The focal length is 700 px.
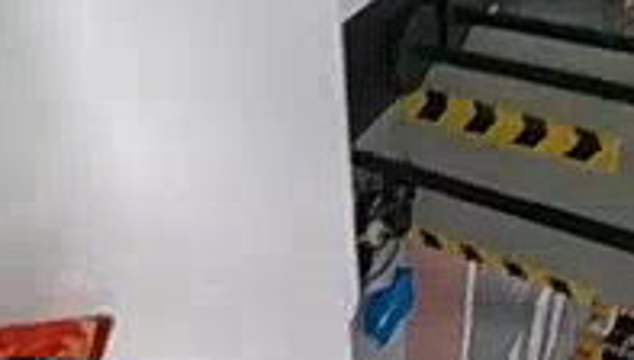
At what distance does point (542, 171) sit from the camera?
96.44 inches

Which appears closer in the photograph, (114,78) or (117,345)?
(114,78)

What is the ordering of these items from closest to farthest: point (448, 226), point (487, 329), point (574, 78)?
point (574, 78) → point (448, 226) → point (487, 329)

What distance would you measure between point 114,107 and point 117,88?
0.038 feet

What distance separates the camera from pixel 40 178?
0.39 m

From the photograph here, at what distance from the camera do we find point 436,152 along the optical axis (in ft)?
8.79

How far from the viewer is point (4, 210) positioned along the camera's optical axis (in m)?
0.37

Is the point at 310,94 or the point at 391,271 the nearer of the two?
the point at 310,94

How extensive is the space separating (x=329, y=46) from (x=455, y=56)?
1916 mm

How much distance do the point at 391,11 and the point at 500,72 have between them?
0.42 meters

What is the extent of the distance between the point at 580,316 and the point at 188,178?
10.49m

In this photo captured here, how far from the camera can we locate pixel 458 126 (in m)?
2.53

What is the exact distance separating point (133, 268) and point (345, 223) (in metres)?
0.29

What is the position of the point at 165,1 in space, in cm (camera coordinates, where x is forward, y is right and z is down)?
(42.4, -9.0, -10.8)

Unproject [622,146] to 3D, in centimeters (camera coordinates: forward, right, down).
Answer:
(234.9, 105.7, -11.7)

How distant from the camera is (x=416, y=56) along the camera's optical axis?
2527mm

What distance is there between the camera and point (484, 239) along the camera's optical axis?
9.056ft

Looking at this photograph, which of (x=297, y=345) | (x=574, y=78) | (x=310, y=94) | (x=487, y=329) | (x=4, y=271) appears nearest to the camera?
(x=4, y=271)

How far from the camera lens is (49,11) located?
1.181ft

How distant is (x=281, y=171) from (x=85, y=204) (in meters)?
0.20

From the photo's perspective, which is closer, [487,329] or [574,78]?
[574,78]

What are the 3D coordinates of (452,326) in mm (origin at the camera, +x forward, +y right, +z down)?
(4261, 835, 901)

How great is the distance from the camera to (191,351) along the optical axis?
0.56 meters
